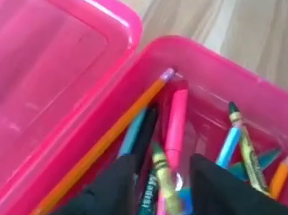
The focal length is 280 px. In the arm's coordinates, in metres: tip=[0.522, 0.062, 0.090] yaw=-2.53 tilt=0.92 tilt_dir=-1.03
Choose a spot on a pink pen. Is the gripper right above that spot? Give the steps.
Pink pen: pixel (173, 136)
Going straight down, the gripper lands at: (146, 211)
Gap right in the image: about 0.018 m
Gap up in the image: about 0.051 m
Image right, in the arm's axes = (cos(yaw), sin(yaw)) = (cos(-2.53), sin(-2.53)) = (-0.819, -0.574)
Image up, in the arm's axes = (-sin(yaw), cos(yaw)) = (0.574, -0.819)
Move = gap right * image right + gap up * image up = 0.018 * (-0.819, -0.574) + 0.051 * (0.574, -0.819) = (0.015, -0.052) m
Target = tip + move = (0.522, 0.062) + (0.015, -0.052) = (0.537, 0.010) m
Distance to move = sqrt(0.015^2 + (-0.052)^2) = 0.054 m
Lined up (within 0.02 m)? 0.054 >= 0.02, so no
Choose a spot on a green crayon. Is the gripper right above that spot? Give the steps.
Green crayon: pixel (162, 179)
Going straight down, the gripper lands at: (146, 211)
Gap right in the image: about 0.010 m
Gap up in the image: about 0.019 m
Image right, in the arm's axes = (cos(yaw), sin(yaw)) = (cos(-2.53), sin(-2.53)) = (-0.819, -0.574)
Image up, in the arm's axes = (-sin(yaw), cos(yaw)) = (0.574, -0.819)
Move = gap right * image right + gap up * image up = 0.010 * (-0.819, -0.574) + 0.019 * (0.574, -0.819) = (0.003, -0.021) m
Target = tip + move = (0.522, 0.062) + (0.003, -0.021) = (0.525, 0.041) m
Distance to move = sqrt(0.003^2 + (-0.021)^2) = 0.021 m
Lined up (within 0.02 m)? 0.021 >= 0.02, so no
